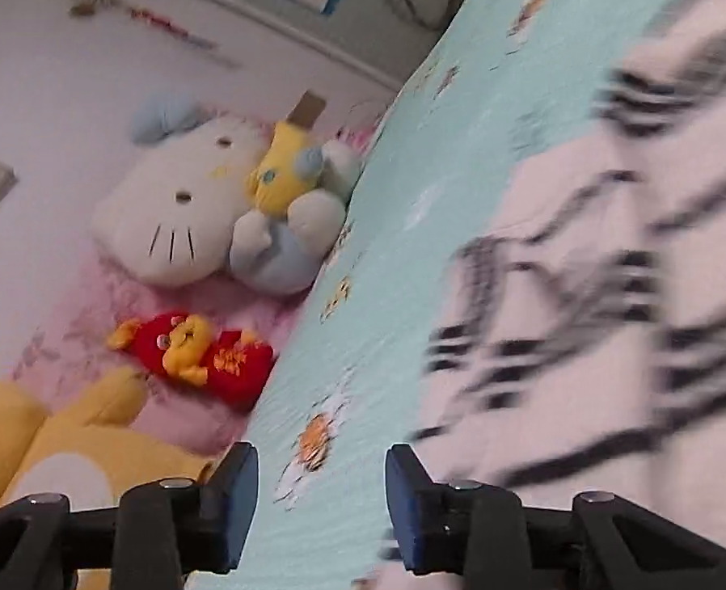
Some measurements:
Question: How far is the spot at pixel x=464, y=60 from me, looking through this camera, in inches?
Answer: 34.0 in.

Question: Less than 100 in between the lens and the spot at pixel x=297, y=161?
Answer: Yes.

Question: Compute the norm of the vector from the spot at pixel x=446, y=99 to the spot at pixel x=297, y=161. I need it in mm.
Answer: 532 mm.

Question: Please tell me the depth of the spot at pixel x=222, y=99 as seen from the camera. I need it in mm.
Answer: 2068 mm.

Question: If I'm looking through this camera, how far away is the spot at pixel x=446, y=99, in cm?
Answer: 82.8 cm.

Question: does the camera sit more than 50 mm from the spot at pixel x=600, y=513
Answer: Yes.

